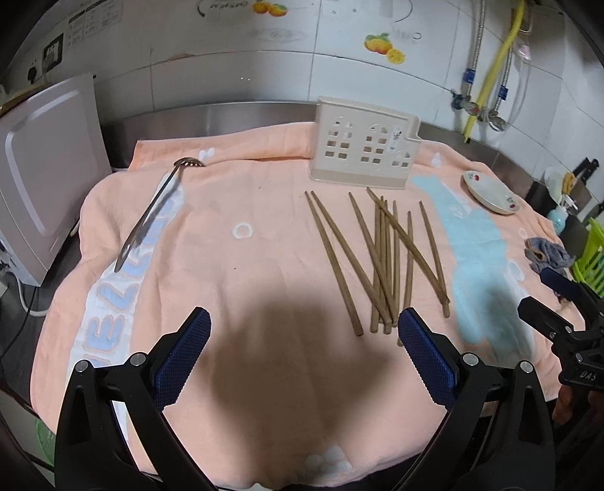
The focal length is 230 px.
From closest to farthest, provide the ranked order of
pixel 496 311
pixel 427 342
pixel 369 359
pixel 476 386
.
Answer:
pixel 476 386, pixel 427 342, pixel 369 359, pixel 496 311

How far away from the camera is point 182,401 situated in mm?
140

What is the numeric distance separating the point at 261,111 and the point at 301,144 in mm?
102

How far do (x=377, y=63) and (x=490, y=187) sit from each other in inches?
17.67

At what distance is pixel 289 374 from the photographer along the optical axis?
0.174 meters

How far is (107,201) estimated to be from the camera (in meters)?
0.248

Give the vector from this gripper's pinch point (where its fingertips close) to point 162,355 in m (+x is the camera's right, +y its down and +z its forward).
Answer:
(-0.051, 0.005, -0.065)

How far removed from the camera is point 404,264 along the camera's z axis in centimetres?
27.9

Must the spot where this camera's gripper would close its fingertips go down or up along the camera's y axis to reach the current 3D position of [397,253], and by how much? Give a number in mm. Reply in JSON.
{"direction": "up", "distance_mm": 23}

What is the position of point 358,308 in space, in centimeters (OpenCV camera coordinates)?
(5.5, 6.5, 22.7)

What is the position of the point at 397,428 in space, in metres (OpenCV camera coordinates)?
(0.080, 0.157, 0.141)

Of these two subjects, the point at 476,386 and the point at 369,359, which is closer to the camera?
the point at 476,386

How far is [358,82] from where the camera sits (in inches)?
15.40

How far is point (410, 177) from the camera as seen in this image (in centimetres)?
46.9

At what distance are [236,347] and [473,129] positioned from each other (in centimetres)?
75.7

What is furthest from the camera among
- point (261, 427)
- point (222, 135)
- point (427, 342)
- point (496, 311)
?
point (222, 135)

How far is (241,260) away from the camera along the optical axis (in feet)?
0.838

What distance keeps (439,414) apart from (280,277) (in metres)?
0.220

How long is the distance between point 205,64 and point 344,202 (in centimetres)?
37.7

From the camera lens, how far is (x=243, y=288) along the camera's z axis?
22.9cm

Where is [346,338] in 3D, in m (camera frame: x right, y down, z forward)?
(0.039, 0.087, 0.203)

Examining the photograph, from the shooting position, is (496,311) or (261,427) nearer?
(261,427)

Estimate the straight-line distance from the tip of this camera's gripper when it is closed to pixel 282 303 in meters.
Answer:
0.098

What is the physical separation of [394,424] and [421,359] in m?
0.128

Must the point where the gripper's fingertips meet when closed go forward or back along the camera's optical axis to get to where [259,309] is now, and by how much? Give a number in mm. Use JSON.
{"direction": "forward", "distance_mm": 84}

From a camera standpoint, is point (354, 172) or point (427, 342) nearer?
point (427, 342)

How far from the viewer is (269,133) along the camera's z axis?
0.407m
